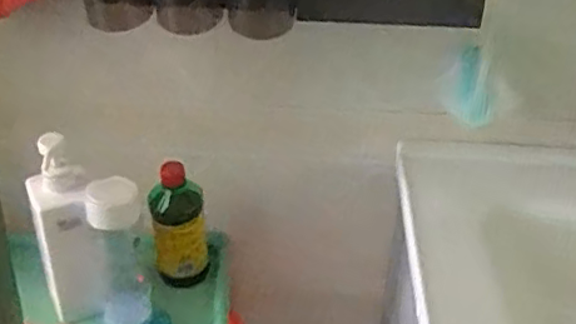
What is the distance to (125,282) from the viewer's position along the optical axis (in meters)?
0.843

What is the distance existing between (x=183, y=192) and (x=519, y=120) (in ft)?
1.393

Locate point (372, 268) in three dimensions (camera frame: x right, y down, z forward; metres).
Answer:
(0.126, 0.158, 1.062)

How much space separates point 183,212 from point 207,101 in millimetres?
147

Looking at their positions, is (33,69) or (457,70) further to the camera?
(33,69)

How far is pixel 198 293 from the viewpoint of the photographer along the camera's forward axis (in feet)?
3.098

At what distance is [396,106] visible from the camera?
2.924ft

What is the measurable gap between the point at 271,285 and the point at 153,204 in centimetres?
29.0

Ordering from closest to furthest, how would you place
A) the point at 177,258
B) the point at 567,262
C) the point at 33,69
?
the point at 567,262 → the point at 177,258 → the point at 33,69

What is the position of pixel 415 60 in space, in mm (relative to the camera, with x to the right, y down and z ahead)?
(148, -119, 835)

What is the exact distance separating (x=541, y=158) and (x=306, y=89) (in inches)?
12.15

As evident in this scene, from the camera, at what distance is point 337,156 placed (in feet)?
3.111

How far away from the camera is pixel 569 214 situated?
826mm

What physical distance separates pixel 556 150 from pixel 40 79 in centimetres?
70.7

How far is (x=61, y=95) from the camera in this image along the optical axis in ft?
3.305

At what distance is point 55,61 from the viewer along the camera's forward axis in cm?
99.7

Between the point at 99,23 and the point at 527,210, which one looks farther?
the point at 527,210

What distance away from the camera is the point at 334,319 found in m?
1.121

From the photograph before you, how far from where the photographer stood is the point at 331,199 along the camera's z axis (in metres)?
0.993

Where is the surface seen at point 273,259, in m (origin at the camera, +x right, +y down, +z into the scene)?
(-0.022, 0.147, 1.069)

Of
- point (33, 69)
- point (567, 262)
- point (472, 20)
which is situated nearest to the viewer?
point (472, 20)

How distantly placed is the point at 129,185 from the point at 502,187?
1.417 feet

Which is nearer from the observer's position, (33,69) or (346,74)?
(346,74)
